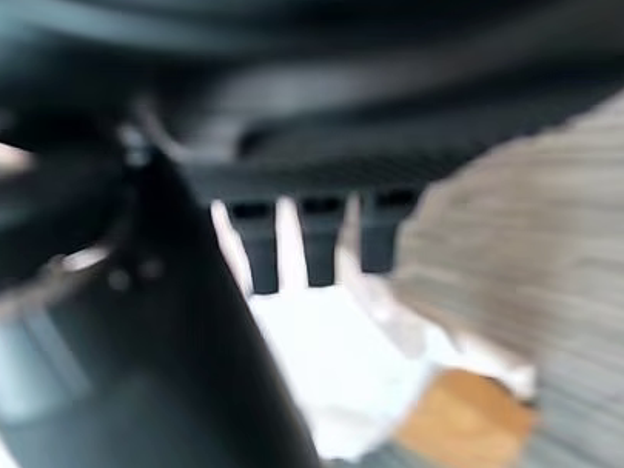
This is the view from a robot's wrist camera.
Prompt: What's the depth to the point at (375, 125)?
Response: 6.2 cm.

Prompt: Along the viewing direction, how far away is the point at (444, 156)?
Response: 7.3 cm.

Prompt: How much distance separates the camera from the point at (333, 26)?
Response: 5.3 cm.

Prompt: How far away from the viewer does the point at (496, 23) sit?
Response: 5.3 cm.

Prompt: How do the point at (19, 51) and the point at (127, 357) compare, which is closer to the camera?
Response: The point at (19, 51).

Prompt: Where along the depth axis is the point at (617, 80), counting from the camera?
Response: 6.3 cm.

